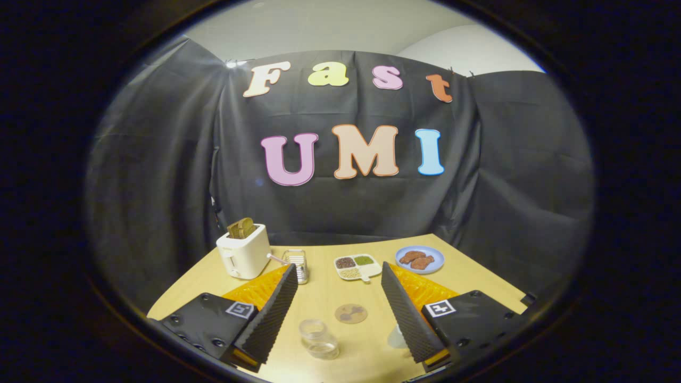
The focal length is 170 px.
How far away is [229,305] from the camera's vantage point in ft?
0.193

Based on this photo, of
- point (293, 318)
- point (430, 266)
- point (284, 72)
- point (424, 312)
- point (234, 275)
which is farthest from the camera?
point (284, 72)

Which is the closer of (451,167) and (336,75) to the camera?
(336,75)

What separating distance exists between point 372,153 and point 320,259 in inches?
24.04

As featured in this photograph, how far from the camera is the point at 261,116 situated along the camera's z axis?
2.438 ft

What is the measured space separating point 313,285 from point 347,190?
0.539 metres

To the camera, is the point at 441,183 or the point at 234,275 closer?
the point at 234,275

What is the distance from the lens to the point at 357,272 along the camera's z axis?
0.519 metres

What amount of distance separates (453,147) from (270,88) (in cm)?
115.3

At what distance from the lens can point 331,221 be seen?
0.882 metres

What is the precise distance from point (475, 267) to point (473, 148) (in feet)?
2.949

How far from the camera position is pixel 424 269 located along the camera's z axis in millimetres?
509

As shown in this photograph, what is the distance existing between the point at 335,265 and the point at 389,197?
504 millimetres

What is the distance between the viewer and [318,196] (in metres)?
0.852

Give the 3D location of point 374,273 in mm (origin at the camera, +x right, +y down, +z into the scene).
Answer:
(96, 283, 516)

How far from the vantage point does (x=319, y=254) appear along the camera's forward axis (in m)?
0.663

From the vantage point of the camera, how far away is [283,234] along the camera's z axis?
2.835 ft

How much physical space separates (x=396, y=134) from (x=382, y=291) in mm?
821

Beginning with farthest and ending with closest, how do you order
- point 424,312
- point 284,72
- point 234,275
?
point 284,72
point 234,275
point 424,312

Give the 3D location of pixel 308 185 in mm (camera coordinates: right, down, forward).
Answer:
(-179, -70, 837)

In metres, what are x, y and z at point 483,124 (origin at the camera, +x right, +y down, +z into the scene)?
(0.991, -0.605, 0.837)

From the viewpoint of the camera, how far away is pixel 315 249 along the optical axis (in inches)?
27.18

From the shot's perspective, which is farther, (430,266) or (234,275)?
(430,266)
